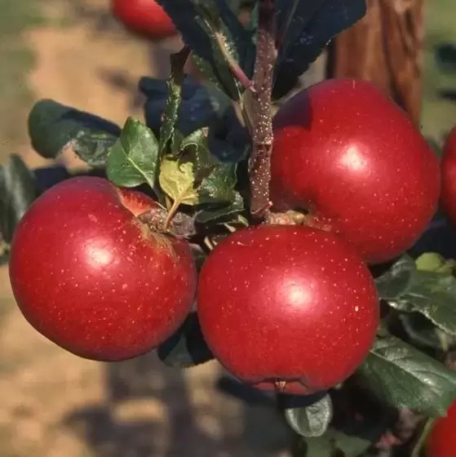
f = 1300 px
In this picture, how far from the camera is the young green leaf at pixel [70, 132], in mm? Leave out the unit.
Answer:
636
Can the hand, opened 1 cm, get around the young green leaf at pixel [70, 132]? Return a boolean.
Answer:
False
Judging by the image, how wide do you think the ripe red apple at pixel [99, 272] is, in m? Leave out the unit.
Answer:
0.071
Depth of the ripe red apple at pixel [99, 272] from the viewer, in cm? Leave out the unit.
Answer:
48.4
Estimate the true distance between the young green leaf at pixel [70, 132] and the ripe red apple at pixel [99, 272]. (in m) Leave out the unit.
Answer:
0.167
